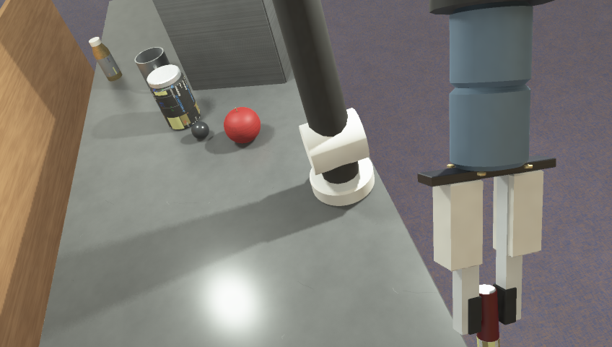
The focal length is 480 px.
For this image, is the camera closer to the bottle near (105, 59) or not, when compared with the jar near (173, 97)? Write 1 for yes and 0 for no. 0
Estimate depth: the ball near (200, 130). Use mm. Depth: 1069 millimeters.
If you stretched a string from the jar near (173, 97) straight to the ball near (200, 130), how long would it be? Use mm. Just about 96 millimeters.
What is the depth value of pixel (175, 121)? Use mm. 1120 millimeters from the camera.
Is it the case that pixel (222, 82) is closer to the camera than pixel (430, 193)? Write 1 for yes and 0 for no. 1
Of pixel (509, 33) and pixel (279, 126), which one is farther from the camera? The more distant is pixel (279, 126).
